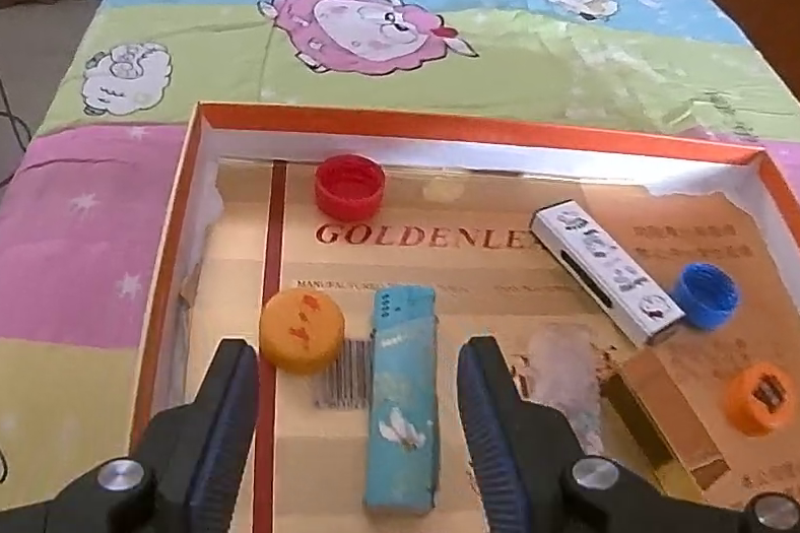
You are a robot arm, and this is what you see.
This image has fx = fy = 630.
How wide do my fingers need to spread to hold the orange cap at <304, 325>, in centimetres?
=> In reality, the orange cap at <304, 325> is 2.9 centimeters wide.
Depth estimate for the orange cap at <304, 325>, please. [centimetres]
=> The orange cap at <304, 325> lies at roughly 20.9 centimeters from the camera.
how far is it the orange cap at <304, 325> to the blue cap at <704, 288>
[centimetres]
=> A straight line from the orange cap at <304, 325> to the blue cap at <704, 288> would be 17.3 centimeters long.
